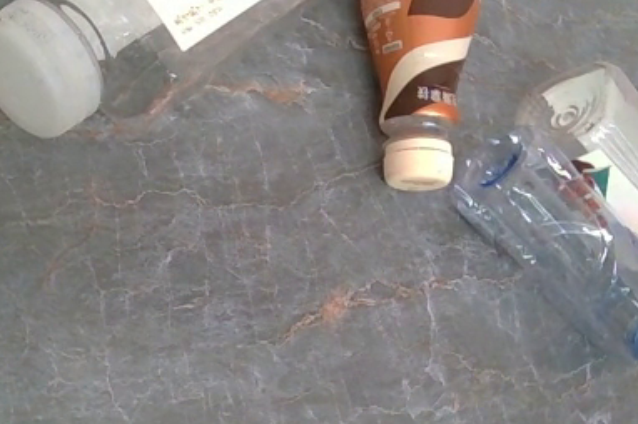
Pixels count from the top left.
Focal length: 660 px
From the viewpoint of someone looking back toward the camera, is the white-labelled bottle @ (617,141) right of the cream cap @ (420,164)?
No

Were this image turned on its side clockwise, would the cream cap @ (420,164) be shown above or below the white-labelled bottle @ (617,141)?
Above

